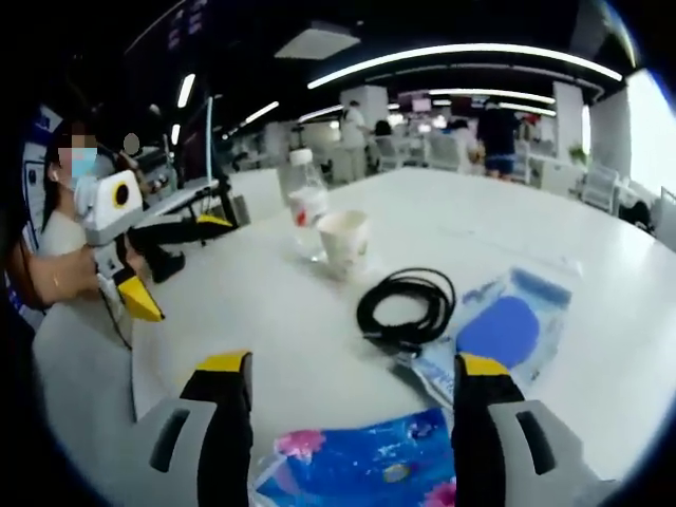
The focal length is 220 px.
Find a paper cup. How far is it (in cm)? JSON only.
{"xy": [343, 264], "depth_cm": 28.9}
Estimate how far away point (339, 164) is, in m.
3.96
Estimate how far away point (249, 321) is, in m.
0.26
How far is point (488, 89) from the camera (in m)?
3.29
